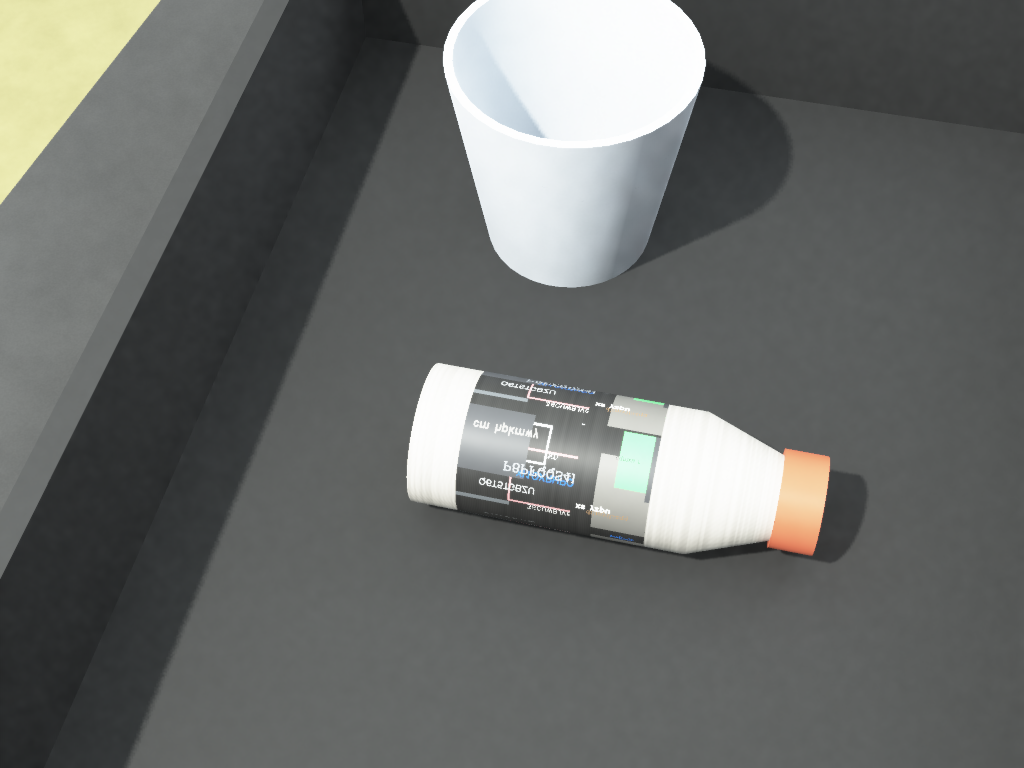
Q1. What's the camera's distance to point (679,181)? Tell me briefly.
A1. Along the camera's viewing axis, point (679,181) is 53.6 cm out.

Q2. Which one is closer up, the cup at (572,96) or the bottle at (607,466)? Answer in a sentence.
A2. Weighing the cup at (572,96) against the bottle at (607,466) for camera distance, the nearer is the bottle.

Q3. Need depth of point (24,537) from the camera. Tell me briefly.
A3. Along the camera's viewing axis, point (24,537) is 36.8 cm out.

